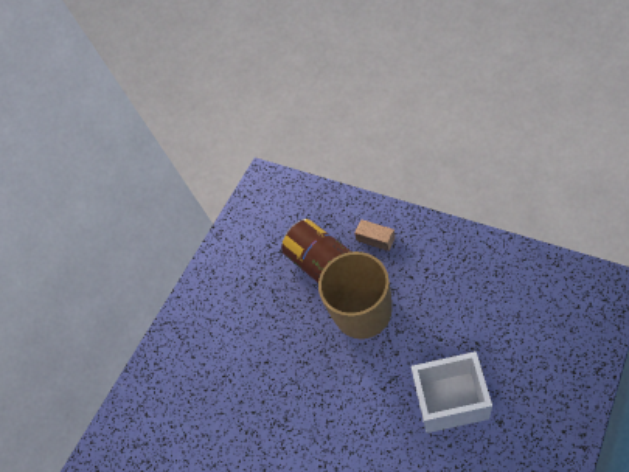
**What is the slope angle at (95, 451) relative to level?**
About 0 degrees.

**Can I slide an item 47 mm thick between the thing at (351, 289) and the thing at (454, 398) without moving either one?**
Yes.

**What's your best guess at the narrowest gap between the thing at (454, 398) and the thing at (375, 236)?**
About 231 mm.

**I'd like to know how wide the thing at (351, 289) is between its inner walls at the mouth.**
About 96 mm.

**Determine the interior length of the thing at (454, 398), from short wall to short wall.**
About 78 mm.

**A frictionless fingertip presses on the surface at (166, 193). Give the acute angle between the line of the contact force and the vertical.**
About 90 degrees.

